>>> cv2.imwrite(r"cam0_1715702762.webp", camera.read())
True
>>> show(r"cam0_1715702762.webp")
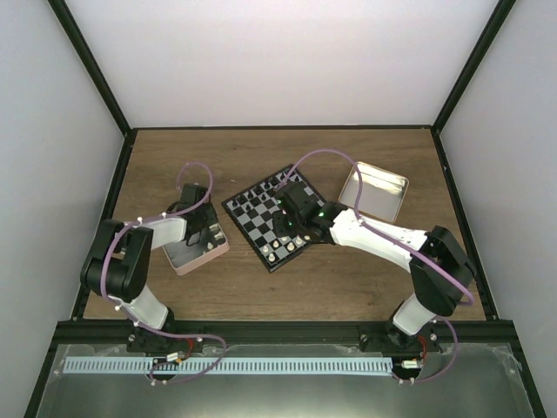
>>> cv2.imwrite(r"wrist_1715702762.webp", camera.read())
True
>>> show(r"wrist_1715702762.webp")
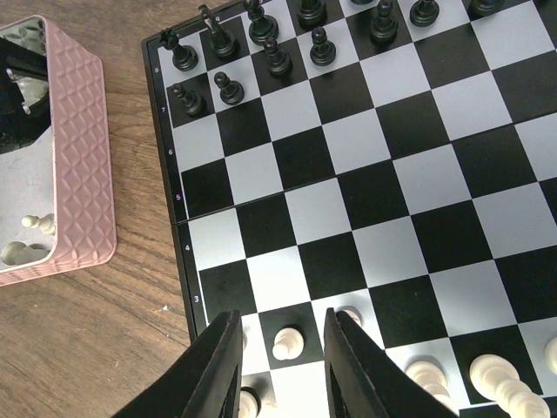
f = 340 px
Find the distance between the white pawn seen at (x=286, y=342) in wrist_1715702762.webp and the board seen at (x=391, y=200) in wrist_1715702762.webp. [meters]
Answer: 0.095 m
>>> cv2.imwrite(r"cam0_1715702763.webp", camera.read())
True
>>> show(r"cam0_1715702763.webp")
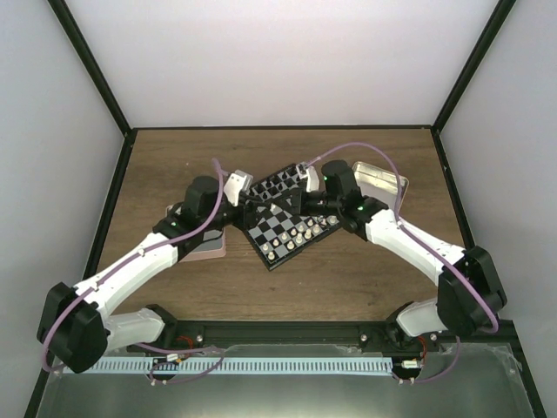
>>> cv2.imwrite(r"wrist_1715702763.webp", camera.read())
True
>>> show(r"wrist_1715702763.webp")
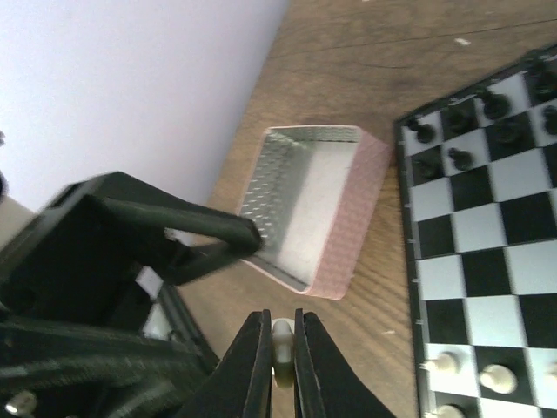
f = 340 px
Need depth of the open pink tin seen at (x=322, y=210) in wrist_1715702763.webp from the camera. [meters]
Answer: 0.400 m
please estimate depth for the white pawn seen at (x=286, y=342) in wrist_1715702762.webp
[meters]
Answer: 0.179 m
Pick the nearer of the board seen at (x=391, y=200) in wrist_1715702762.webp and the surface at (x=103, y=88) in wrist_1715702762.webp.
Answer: The board seen at (x=391, y=200) in wrist_1715702762.webp
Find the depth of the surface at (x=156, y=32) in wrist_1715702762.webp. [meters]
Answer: 0.265 m
